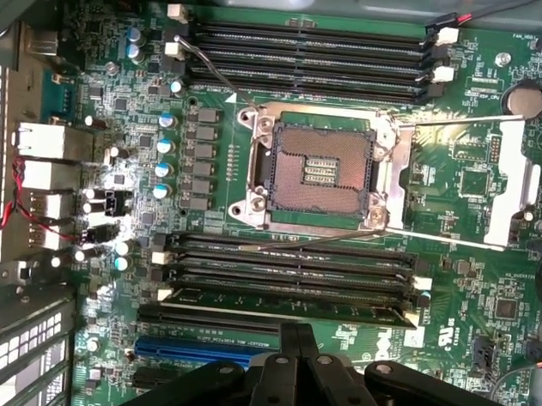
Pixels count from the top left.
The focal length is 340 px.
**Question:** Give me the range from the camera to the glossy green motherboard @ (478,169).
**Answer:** Roughly 0.199 m

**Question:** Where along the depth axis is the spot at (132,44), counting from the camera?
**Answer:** Roughly 0.197 m

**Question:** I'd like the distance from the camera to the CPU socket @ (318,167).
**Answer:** Roughly 0.202 m

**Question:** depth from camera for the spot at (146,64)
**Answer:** Roughly 0.202 m

